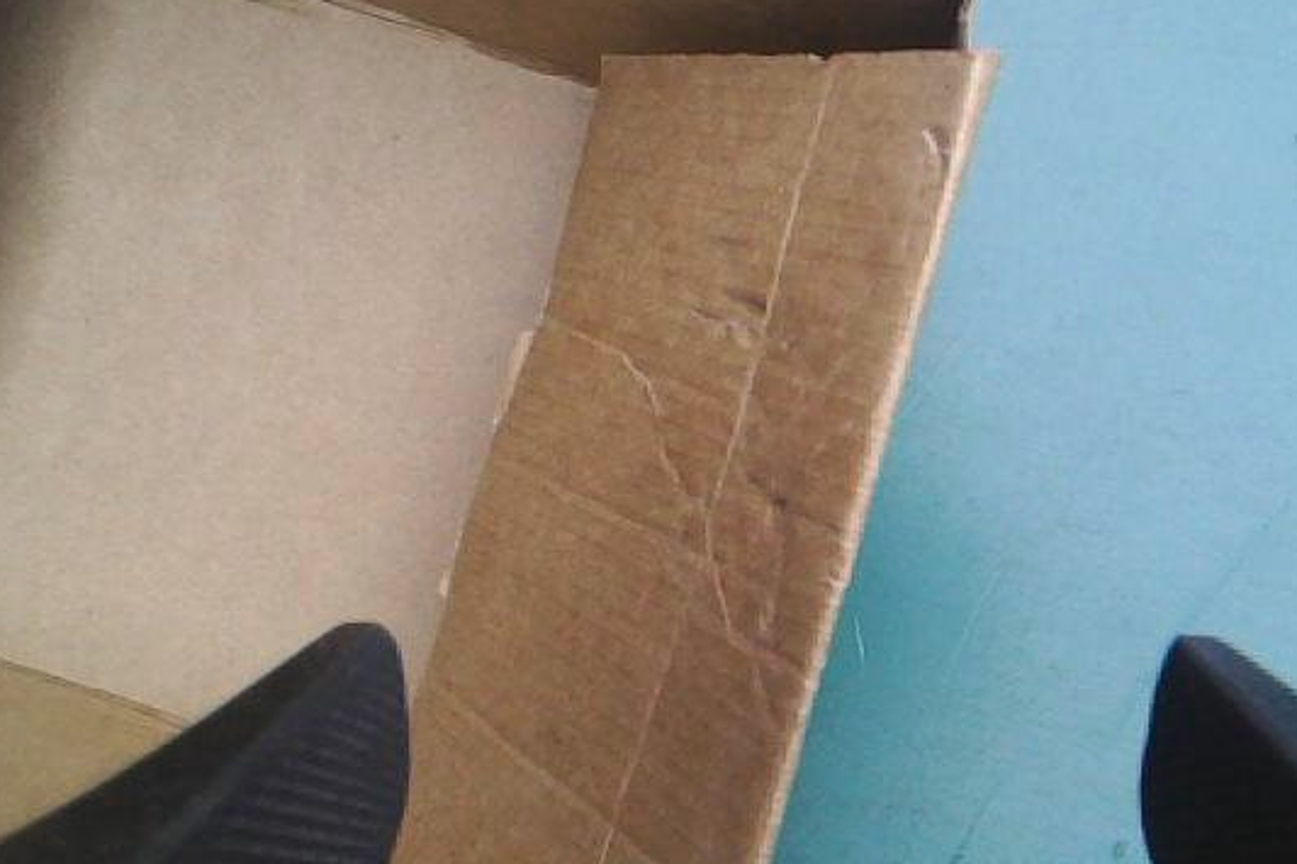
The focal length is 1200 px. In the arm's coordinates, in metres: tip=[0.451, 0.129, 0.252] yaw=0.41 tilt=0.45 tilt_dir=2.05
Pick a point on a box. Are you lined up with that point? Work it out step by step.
Box: at (465, 229)
Going straight down, the gripper lands at: (781, 652)
Error right in the picture ≈ -0.079 m
Error up in the picture ≈ 0.084 m
Picture right, in the arm's axes = (cos(yaw), sin(yaw)) = (cos(0.41), sin(0.41)) = (0.917, 0.399)
Picture up, in the arm's axes = (-sin(yaw), cos(yaw)) = (-0.399, 0.917)
Move = error right × picture right + error up × picture up = -0.079 × (0.917, 0.399) + 0.084 × (-0.399, 0.917) = (-0.106, 0.046) m
Target = tip + move = (0.451, 0.129) + (-0.106, 0.046) = (0.345, 0.175) m
Length of the move = √((-0.106)² + 0.046²) = 0.116 m
Lined up (within 0.02 m)? 0.116 ≥ 0.02, so no
